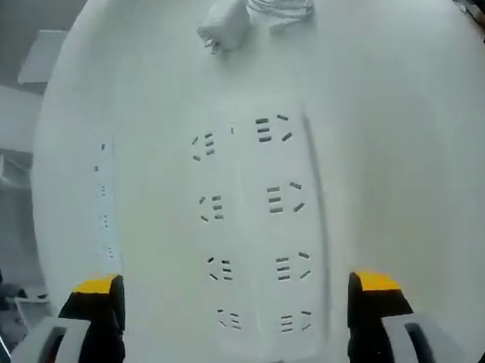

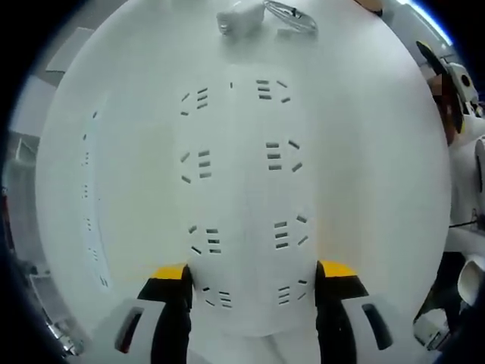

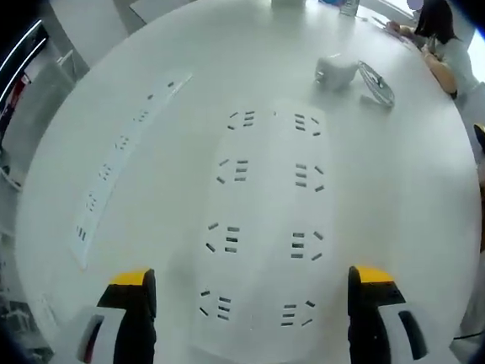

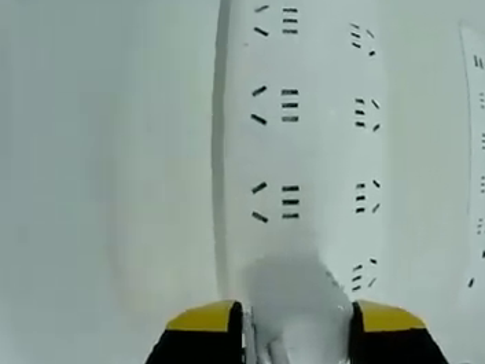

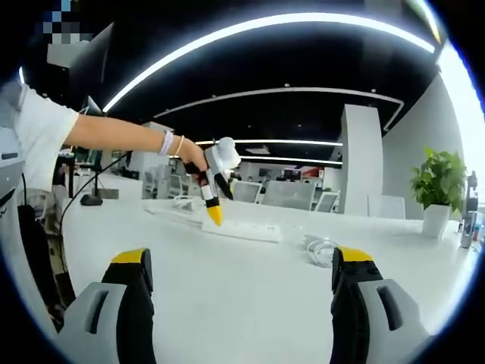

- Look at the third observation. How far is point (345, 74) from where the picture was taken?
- About 15.8 centimeters
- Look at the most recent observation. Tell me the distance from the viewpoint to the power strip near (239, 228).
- About 39.4 centimeters
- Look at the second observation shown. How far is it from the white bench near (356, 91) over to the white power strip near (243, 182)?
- About 16.2 centimeters
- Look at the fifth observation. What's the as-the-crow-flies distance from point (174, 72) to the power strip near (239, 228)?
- About 326.7 centimeters
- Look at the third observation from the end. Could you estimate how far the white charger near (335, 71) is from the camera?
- About 15.6 centimeters
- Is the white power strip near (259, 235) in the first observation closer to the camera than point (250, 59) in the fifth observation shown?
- Yes
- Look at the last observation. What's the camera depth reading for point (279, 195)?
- About 135.0 centimeters
